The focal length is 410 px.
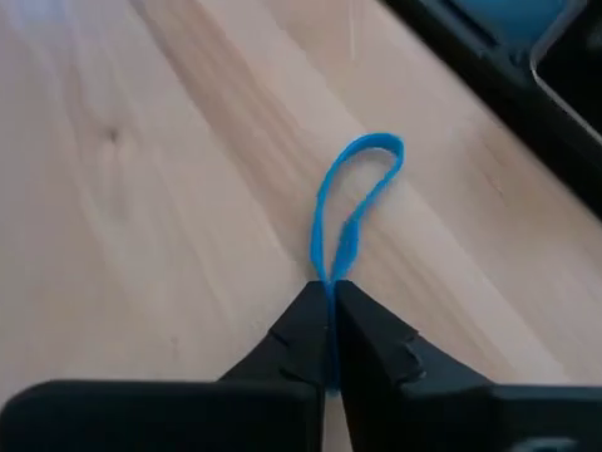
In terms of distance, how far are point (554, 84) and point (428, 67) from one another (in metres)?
0.04

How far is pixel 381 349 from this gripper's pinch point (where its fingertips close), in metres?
0.04

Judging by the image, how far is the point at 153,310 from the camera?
4.19 inches

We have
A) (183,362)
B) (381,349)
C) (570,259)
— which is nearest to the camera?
(381,349)

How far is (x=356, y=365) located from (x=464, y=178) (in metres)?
0.08

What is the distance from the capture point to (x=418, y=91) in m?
0.15

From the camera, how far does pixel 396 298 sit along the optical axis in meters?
0.11

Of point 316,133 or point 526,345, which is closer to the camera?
point 526,345

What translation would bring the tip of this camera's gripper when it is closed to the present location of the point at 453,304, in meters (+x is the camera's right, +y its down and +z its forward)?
(0.035, 0.002, 0.004)

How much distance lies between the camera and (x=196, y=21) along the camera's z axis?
0.521 feet

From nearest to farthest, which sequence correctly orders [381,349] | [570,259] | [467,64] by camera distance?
[381,349], [570,259], [467,64]

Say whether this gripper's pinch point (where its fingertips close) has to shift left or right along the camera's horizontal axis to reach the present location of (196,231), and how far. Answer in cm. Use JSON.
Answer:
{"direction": "left", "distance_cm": 3.7}

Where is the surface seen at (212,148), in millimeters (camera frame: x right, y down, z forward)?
(-29, -25, 131)

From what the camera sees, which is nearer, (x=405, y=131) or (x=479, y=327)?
(x=479, y=327)

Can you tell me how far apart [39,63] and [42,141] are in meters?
0.04

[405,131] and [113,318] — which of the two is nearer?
[113,318]

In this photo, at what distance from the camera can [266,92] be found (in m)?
0.14

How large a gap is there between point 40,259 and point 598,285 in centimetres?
16.0

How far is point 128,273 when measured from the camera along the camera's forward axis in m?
0.11

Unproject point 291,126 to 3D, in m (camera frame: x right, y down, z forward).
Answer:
(-0.003, -0.034, 0.138)

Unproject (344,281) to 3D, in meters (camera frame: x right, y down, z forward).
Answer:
(0.011, 0.015, 0.107)

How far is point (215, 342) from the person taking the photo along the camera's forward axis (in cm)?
10.4

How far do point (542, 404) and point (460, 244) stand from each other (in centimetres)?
9.2

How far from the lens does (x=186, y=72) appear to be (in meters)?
0.15

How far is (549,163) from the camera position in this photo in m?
0.14

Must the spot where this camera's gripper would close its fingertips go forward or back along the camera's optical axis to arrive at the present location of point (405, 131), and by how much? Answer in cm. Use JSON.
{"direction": "forward", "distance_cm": 3.1}

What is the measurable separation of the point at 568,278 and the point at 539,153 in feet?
0.15
